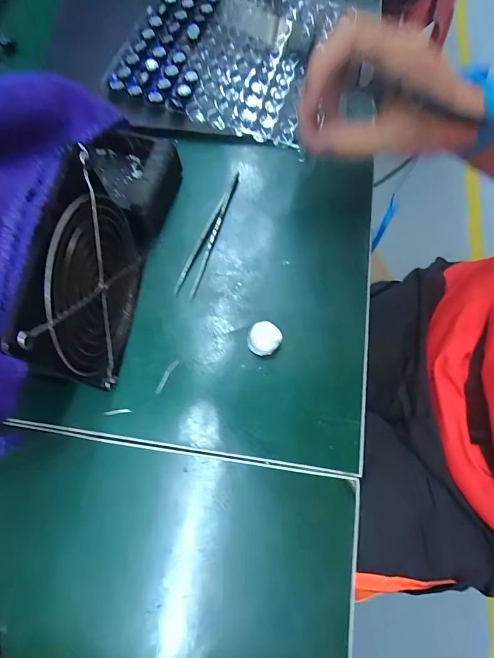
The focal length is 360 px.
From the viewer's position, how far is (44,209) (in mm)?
174

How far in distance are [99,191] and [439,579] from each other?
0.452m

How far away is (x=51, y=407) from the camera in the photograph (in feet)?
0.870

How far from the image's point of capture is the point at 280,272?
0.307 metres

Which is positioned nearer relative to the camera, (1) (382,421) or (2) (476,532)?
(2) (476,532)

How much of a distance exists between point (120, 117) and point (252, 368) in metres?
0.192

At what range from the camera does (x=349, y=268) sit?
315 millimetres

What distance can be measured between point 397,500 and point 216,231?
31.5 centimetres

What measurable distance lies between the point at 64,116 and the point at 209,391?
196 mm

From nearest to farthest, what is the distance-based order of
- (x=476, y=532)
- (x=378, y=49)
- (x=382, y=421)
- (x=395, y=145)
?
(x=378, y=49), (x=395, y=145), (x=476, y=532), (x=382, y=421)

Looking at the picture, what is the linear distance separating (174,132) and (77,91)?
0.500ft

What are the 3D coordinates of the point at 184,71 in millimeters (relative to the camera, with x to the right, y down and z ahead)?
(-61, -252, 349)

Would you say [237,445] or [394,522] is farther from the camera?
[394,522]

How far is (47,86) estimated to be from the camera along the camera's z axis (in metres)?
0.193

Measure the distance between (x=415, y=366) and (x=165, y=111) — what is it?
378 millimetres

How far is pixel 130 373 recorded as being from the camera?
0.900 feet

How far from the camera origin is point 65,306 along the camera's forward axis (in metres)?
0.194

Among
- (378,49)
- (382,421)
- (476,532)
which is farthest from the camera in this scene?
(382,421)

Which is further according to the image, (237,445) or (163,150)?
(163,150)

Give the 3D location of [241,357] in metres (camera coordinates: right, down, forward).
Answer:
(-0.004, 0.022, 0.281)

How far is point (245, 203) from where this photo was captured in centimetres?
32.5

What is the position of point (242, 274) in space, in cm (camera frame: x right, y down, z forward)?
(-0.3, -4.7, 30.4)

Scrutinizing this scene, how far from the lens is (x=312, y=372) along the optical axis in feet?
0.915
